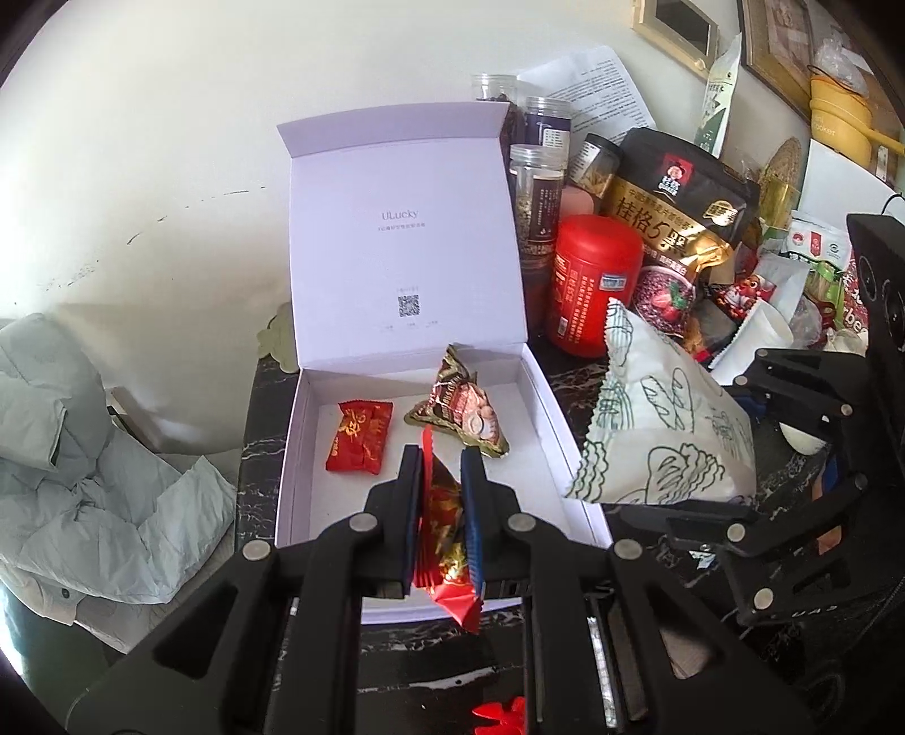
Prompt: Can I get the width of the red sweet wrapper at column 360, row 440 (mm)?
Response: 45

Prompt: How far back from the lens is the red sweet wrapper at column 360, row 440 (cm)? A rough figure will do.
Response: 29

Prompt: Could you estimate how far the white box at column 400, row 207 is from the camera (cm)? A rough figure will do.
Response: 31

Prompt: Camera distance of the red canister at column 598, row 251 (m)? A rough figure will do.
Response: 0.31

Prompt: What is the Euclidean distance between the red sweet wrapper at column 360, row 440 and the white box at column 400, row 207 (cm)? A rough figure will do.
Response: 22

